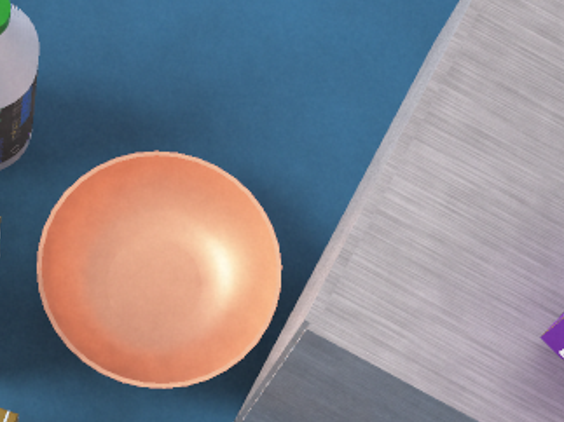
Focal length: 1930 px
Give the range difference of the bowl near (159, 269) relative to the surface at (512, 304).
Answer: 0.9ft
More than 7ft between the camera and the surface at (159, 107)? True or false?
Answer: false
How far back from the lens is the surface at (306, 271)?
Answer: 4.3ft
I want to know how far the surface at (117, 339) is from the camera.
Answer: 4.1ft
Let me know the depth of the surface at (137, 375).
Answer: 4.0ft
